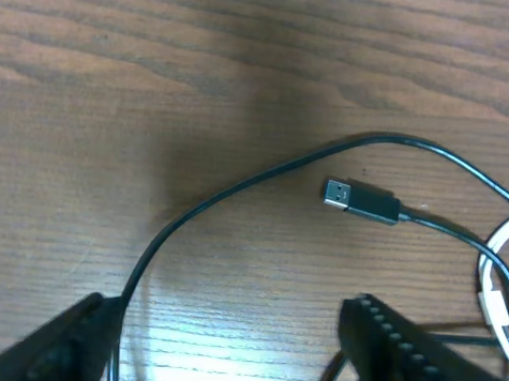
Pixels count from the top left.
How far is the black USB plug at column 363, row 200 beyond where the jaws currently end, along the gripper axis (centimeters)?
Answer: approximately 9.2 cm
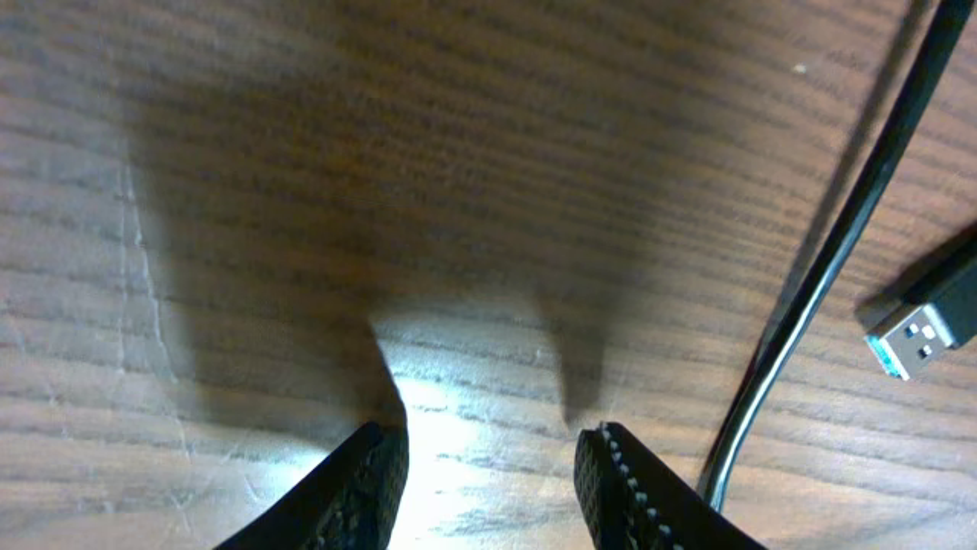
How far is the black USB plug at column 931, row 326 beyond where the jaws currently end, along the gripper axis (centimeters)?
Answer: approximately 1.9 cm
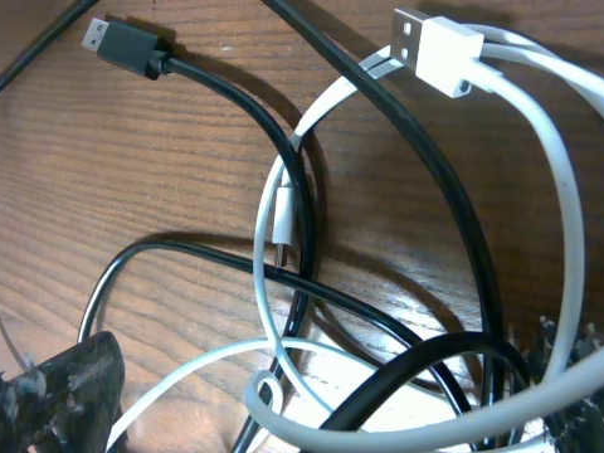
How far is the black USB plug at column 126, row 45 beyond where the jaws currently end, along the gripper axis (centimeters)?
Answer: approximately 8.1 cm
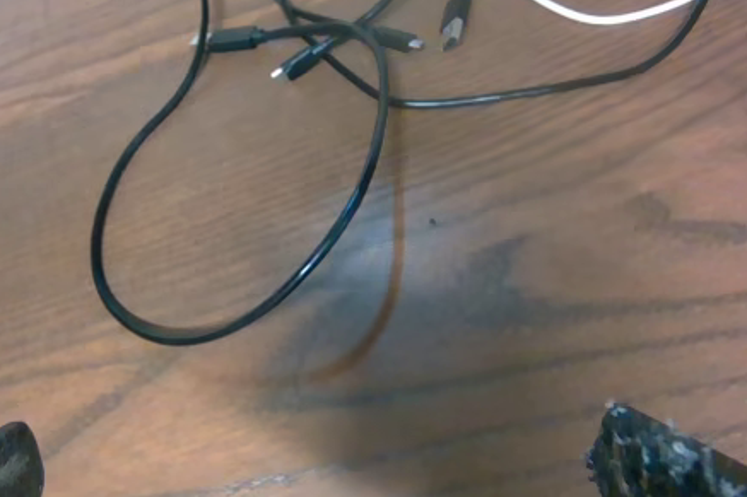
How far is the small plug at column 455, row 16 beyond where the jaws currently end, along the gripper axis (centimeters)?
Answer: approximately 24.1 cm
